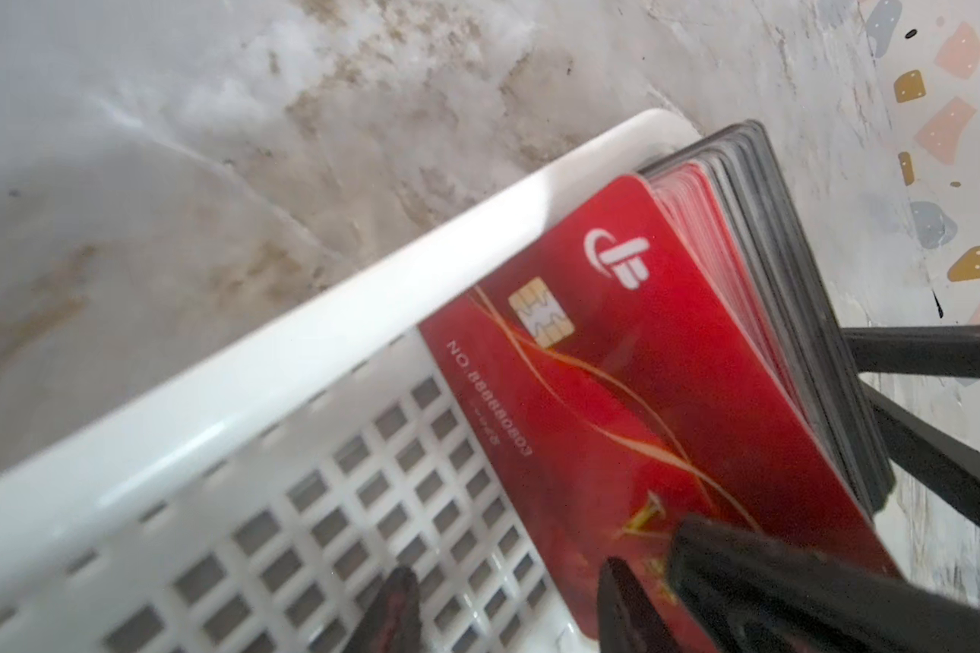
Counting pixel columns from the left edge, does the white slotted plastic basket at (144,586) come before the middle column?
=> yes
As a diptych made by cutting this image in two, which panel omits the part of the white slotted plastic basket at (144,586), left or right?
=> right
